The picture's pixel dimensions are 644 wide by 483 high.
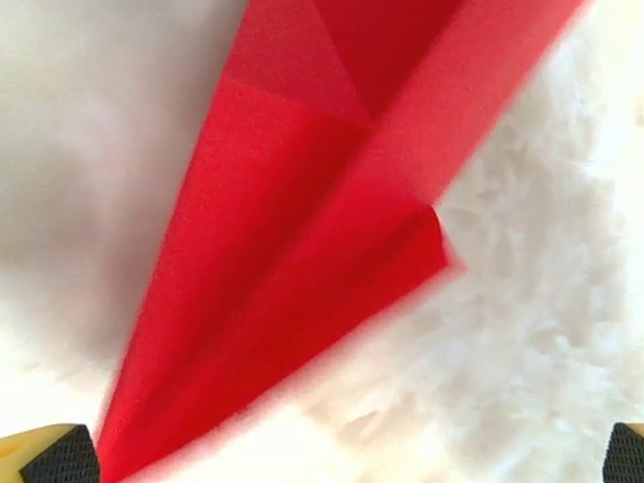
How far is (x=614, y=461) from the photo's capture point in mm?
89

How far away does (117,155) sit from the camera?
12.7 centimetres

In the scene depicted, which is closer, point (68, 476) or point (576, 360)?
point (68, 476)

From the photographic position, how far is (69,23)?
11.2 cm

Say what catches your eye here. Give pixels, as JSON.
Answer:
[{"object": "paper plane", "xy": [324, 189]}]

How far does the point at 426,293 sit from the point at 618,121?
120mm

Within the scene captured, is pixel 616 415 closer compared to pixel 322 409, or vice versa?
pixel 322 409

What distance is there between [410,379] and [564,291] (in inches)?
3.87

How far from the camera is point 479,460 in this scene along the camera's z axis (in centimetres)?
27.2

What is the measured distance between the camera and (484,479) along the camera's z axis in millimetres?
284

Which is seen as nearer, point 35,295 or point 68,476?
point 68,476

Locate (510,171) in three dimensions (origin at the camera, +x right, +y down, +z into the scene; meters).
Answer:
(0.073, -0.027, 0.202)

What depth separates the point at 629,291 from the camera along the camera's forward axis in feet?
0.970

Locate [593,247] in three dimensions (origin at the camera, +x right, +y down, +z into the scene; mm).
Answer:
(134, 3, 256)

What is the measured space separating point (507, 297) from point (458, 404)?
0.181ft

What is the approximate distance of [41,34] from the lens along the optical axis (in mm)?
111

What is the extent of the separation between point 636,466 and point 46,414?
5.33 inches

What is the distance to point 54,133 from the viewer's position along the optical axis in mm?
118
